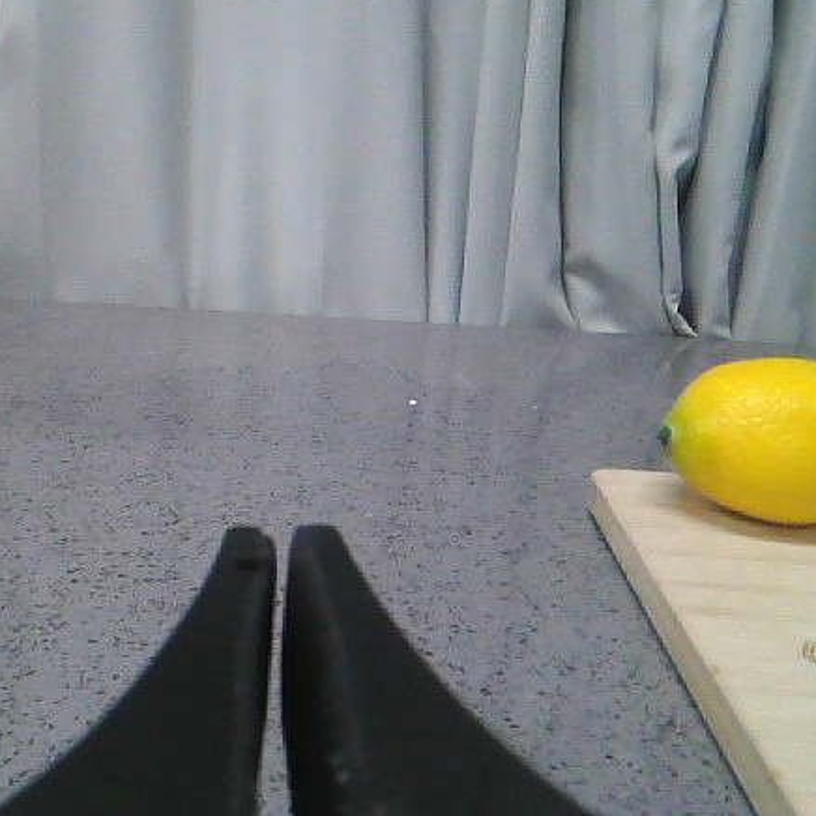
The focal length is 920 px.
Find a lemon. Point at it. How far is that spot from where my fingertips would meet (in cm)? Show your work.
Where the fingertips would meet: pixel (280, 591), depth: about 11.6 cm
Lemon: pixel (775, 437), depth: about 34.2 cm
Forward = object depth - fingertip depth = 34.2 - 11.6 = 22.6 cm
Right of the fingertips: about 18.1 cm
Down from the fingertips: about 0.7 cm
Distance = sqrt(forward^2 + right^2 + down^2) = sqrt(22.6^2 + 18.1^2 + 0.7^2) = 29.0 cm
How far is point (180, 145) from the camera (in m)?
0.748
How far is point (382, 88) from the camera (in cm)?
70.0
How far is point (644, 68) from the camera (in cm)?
66.5
